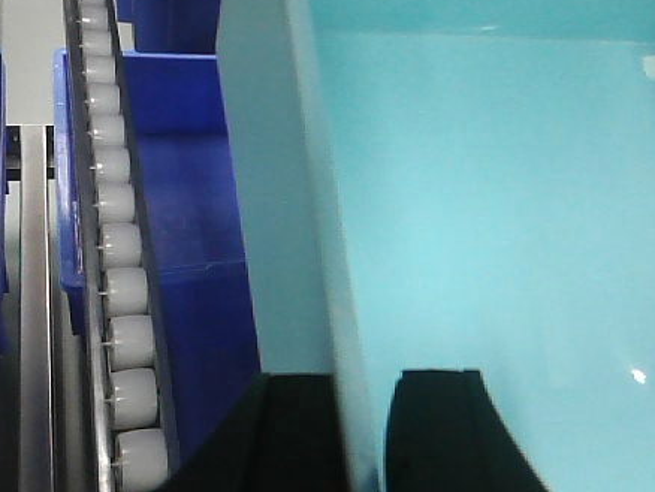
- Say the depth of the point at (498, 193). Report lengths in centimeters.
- Looks like 23.2 cm.
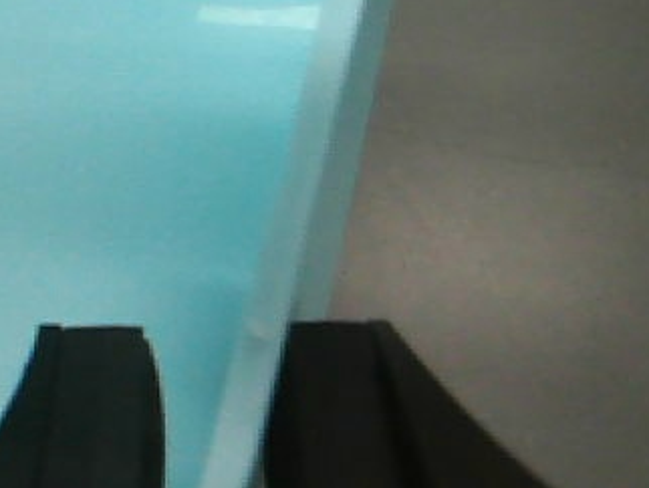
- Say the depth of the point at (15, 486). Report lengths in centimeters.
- Looks like 8.4 cm.
